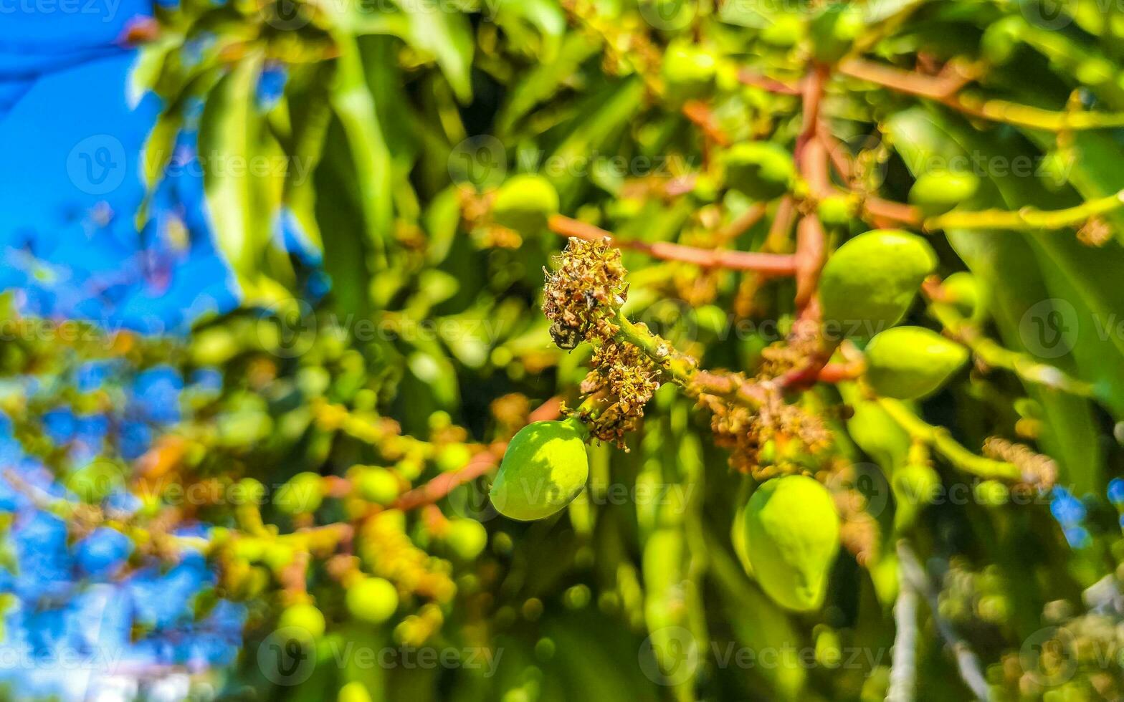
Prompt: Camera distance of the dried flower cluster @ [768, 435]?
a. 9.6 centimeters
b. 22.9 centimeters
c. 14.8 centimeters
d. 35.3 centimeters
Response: b. 22.9 centimeters

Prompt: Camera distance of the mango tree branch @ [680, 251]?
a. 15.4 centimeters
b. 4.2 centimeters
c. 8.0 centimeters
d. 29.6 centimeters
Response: d. 29.6 centimeters

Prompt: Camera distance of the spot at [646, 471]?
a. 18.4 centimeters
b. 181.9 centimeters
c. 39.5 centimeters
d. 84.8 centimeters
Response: c. 39.5 centimeters

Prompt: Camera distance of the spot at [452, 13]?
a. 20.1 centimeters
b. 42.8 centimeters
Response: b. 42.8 centimeters

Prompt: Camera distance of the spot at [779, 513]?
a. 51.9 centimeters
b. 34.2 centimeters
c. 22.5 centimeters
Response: c. 22.5 centimeters

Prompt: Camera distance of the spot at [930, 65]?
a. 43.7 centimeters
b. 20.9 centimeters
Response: a. 43.7 centimeters

